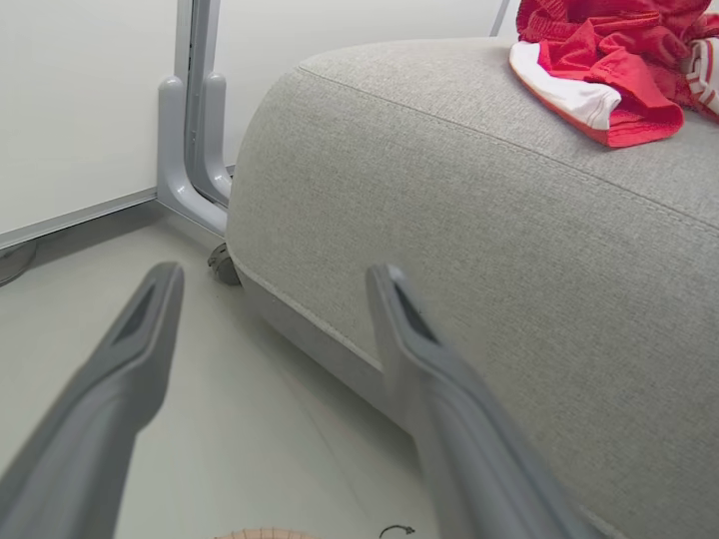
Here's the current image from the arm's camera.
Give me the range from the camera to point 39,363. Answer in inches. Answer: about 19.1 inches
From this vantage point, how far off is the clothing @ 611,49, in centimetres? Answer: about 39.0 centimetres
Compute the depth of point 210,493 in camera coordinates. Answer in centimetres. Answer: about 43.0 centimetres
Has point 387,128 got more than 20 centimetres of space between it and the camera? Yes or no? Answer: yes
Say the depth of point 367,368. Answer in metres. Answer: about 0.457 metres
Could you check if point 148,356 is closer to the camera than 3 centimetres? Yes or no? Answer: no
